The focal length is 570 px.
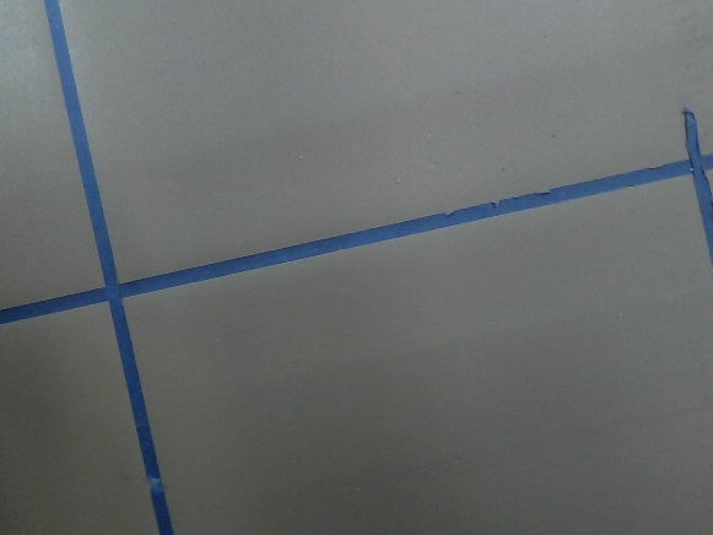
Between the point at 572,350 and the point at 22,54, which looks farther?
the point at 22,54

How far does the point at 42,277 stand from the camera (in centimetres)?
39.6

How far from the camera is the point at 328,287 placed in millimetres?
385

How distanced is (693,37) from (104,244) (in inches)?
16.48

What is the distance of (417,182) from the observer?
38.3cm

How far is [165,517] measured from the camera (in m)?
0.388

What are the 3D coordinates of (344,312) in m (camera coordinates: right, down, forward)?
(-0.008, 0.030, 0.384)

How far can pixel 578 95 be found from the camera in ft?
1.244

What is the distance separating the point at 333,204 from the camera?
38.6cm

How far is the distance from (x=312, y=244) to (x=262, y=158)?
0.068 metres

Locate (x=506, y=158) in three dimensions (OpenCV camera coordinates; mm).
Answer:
(100, -72, 381)

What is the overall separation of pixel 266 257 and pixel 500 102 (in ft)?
0.614

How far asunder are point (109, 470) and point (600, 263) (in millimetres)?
360

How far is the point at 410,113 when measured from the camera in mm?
385

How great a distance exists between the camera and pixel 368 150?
1.265ft

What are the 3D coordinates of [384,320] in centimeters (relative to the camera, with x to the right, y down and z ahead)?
(1.9, 3.6, 38.3)

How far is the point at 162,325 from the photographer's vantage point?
391 mm

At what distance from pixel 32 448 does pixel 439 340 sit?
29.0 cm

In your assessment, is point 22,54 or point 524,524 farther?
point 22,54

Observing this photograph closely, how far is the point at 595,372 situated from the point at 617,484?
75mm
